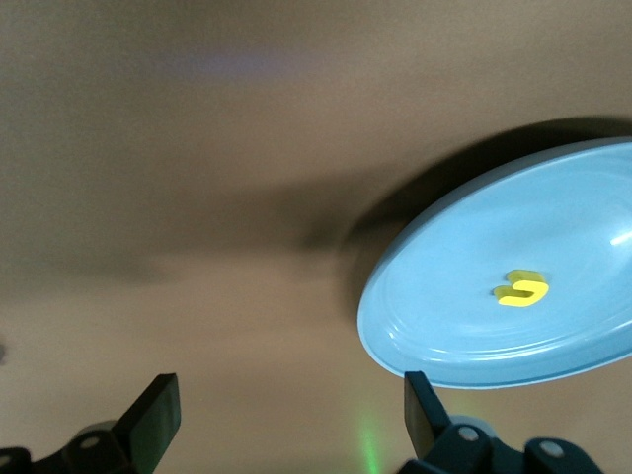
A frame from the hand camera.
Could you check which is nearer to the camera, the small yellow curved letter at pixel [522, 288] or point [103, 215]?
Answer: point [103, 215]
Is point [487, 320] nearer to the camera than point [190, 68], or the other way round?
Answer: point [190, 68]
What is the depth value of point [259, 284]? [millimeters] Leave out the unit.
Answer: 221
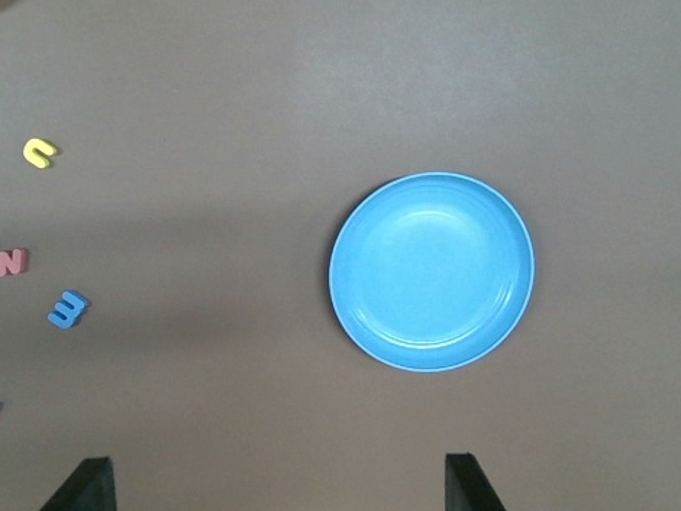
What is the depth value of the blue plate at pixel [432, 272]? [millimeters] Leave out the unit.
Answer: 560
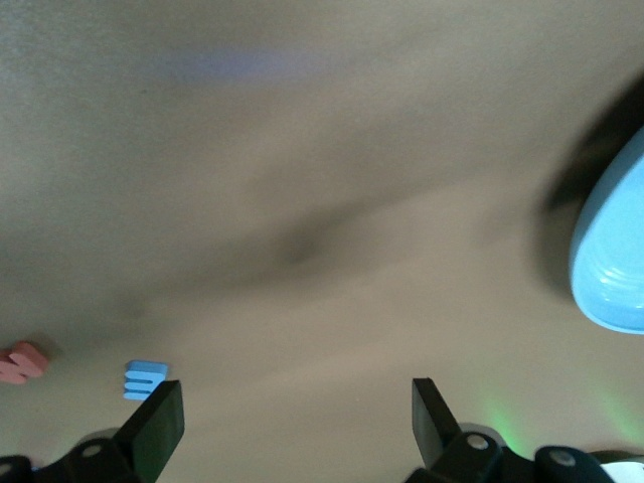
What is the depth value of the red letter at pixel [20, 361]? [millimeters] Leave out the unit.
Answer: 222
